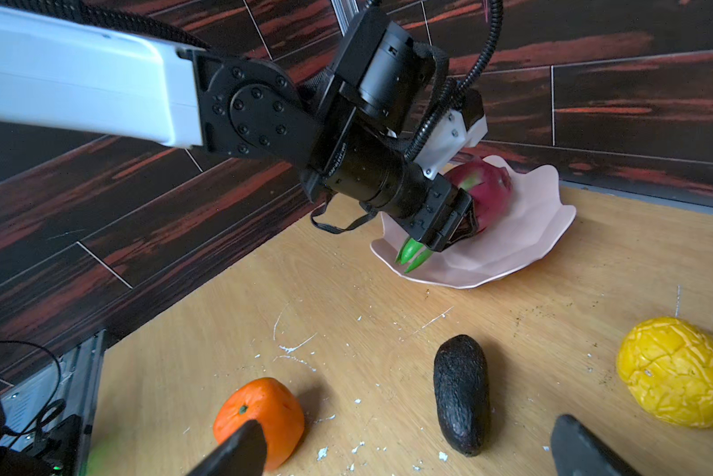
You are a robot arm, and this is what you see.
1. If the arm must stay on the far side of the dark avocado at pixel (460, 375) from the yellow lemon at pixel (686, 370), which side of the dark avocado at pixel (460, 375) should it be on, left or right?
left
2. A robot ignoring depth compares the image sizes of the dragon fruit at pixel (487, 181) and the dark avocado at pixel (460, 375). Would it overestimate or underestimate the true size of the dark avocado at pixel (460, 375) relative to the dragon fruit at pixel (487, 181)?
overestimate
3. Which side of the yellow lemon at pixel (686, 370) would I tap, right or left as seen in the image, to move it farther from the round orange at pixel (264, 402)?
left
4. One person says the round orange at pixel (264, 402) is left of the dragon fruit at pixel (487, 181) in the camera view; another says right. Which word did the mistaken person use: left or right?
right
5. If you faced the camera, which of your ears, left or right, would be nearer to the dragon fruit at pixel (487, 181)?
left
